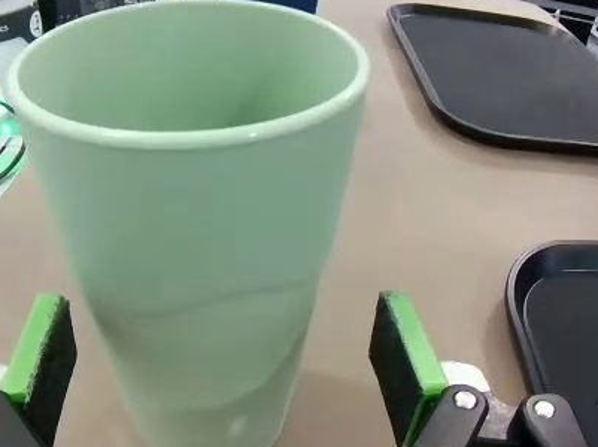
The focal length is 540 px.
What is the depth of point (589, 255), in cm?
28.0
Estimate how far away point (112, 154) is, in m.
0.094
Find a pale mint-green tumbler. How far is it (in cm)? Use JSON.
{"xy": [208, 158], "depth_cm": 9.4}
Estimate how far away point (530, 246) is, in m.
0.305
